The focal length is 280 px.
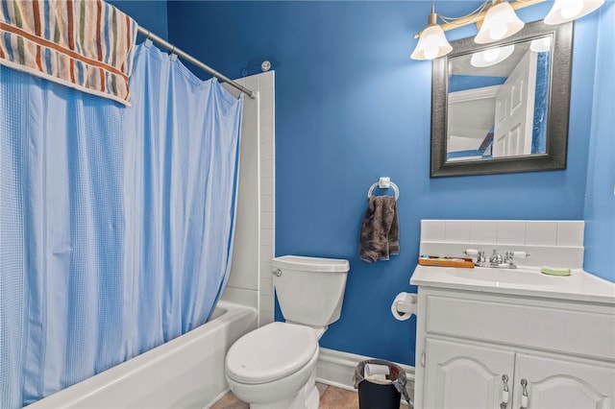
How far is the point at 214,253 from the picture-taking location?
1.56m

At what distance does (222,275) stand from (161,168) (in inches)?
27.5

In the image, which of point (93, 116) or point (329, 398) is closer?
point (93, 116)

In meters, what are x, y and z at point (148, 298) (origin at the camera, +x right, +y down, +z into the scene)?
(-0.70, 0.41, 1.21)

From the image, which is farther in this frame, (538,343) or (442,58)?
(442,58)

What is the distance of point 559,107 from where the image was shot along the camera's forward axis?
1.18 metres

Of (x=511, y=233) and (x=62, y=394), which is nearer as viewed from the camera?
(x=62, y=394)

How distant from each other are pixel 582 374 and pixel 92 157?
1.78m

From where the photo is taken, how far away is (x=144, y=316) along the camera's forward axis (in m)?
1.20

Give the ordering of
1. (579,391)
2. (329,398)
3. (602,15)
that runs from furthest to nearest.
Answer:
1. (329,398)
2. (602,15)
3. (579,391)

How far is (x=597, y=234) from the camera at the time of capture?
1.08 metres

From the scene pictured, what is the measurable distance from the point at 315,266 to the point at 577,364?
1000 millimetres

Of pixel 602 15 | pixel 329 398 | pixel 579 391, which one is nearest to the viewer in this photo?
pixel 579 391

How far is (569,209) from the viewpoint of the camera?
1.18m

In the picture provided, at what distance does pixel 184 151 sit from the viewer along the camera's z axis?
1.38 meters

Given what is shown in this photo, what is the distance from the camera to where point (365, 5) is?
4.92 feet

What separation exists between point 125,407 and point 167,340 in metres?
0.32

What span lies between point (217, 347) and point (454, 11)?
2039 mm

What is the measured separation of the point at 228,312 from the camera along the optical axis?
1620 millimetres

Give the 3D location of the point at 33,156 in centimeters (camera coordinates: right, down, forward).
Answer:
(-85, -15, 85)

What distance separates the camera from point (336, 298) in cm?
147

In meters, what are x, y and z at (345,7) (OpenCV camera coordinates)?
(0.21, -1.11, 1.55)

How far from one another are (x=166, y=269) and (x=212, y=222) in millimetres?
345
